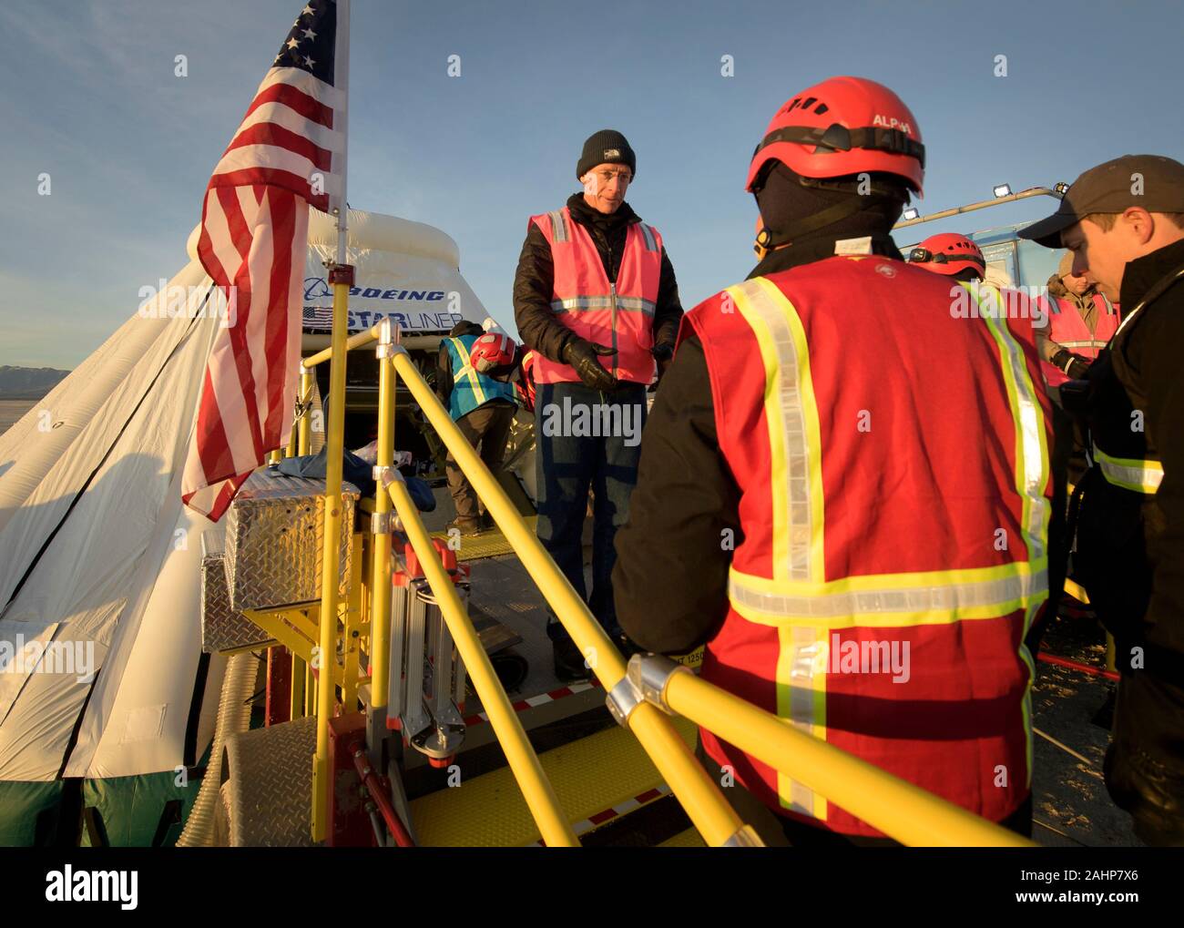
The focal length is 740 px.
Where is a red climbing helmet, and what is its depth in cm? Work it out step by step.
Position in the image: (843, 134)
Opposite edges: (765, 134), (919, 134)
Size in pixels = 919 - 765 = 154 px
Actual size: about 22.2 cm
Distance = focal length * actual size / size in pixels = 740 * 22.2 / 154 = 106.7 cm
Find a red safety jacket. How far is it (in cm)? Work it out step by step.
Position in the image: (879, 525)
Opposite edges: (851, 260), (874, 833)
Size in pixels = sqrt((874 - 851)^2 + (833 - 260)^2) = 573 px
Actual size: about 71.6 cm
Distance = focal length * actual size / size in pixels = 740 * 71.6 / 573 = 92.5 cm
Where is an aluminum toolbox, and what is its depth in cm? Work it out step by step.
Position in the image: (282, 540)
Opposite edges: (240, 611), (315, 480)
Size in pixels = sqrt((315 - 240)^2 + (611 - 480)^2) = 151 px
Actual size: about 40.7 cm
Distance = focal length * actual size / size in pixels = 740 * 40.7 / 151 = 199.5 cm
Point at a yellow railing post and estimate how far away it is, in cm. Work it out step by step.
Position in the image: (331, 565)
Opposite edges: (318, 841), (341, 268)
Size in pixels = sqrt((341 - 318)^2 + (841 - 268)^2) = 573 px
Actual size: about 144.8 cm
Distance = focal length * actual size / size in pixels = 740 * 144.8 / 573 = 187.0 cm
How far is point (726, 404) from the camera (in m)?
0.93
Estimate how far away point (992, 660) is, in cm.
93.9
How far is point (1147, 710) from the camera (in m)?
1.27
